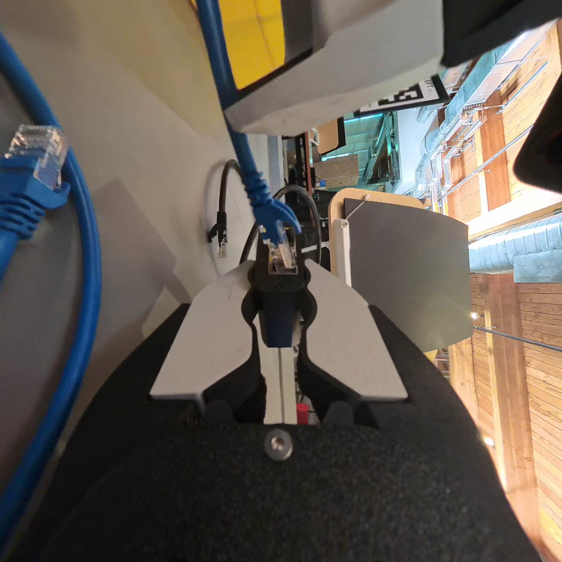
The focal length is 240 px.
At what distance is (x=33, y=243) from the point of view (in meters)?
0.081

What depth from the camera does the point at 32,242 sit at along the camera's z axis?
0.266 feet

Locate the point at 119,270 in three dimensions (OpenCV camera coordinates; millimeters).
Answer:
(-79, -5, 115)

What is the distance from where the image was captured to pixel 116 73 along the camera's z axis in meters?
0.120

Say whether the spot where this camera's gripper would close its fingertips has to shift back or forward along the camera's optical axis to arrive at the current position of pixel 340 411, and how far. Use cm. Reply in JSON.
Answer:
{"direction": "back", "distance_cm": 8.5}

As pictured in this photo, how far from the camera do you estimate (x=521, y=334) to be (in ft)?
11.077

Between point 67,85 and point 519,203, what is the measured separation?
3.781 metres

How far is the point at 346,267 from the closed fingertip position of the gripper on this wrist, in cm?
27.1

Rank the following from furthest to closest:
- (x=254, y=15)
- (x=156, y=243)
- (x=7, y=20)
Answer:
1. (x=254, y=15)
2. (x=156, y=243)
3. (x=7, y=20)

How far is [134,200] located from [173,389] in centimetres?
10.8

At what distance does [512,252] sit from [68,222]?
329.3 centimetres

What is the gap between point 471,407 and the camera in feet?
14.901

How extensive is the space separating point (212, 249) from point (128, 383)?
15.7cm

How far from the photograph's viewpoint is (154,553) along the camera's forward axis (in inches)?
1.44

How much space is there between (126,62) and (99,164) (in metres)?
0.066

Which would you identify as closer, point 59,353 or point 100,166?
point 59,353

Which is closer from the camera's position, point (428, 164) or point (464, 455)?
point (464, 455)

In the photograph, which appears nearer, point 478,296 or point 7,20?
point 7,20

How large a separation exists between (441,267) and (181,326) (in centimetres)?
58.0

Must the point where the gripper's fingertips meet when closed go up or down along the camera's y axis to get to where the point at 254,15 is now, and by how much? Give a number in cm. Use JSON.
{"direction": "up", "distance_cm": 21.9}

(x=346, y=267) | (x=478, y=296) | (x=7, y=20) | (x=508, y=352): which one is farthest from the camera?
(x=478, y=296)

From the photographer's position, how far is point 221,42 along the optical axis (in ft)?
0.209

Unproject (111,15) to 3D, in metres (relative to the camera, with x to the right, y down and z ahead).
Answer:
(-0.085, -0.134, 0.119)

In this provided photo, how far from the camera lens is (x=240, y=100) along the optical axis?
68 millimetres

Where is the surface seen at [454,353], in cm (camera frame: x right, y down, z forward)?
(342.8, 142.6, 466.1)

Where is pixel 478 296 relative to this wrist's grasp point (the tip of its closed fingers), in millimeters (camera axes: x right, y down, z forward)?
(3577, 282, 4122)

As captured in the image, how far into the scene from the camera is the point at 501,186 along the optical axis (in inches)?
136.64
